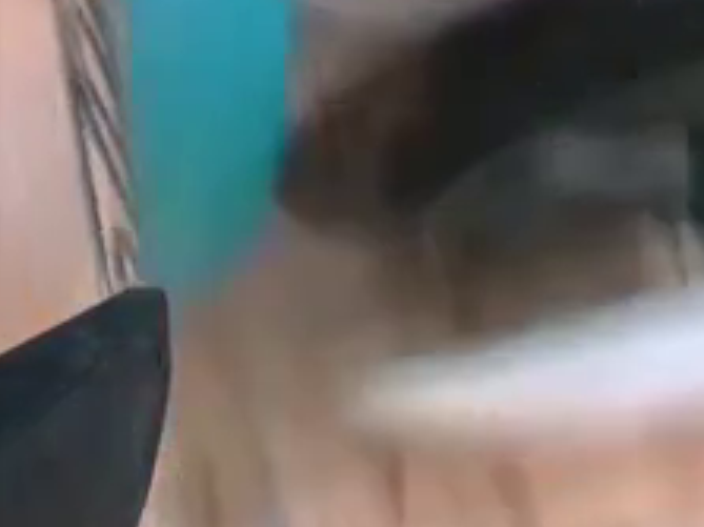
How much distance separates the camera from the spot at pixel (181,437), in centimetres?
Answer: 36.3 centimetres.
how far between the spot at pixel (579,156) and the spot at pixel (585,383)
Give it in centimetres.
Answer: 8.4 centimetres.
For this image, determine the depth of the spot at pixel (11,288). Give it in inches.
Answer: 15.0 inches.
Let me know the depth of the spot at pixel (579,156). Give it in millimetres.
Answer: 267 millimetres.
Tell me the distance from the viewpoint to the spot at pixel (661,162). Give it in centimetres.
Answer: 28.0 centimetres.
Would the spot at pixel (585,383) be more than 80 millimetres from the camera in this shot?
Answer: Yes.
